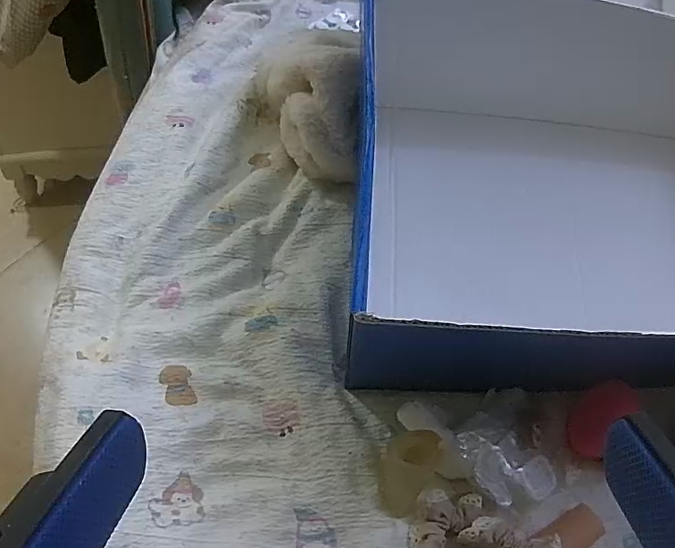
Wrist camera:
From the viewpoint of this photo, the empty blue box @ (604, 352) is 0.226 meters away.
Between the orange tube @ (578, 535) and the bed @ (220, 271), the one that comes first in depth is the orange tube.
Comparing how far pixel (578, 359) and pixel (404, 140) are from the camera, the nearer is pixel (578, 359).
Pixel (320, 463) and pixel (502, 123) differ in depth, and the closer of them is pixel (320, 463).
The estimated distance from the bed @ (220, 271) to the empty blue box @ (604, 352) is 0.236 meters.
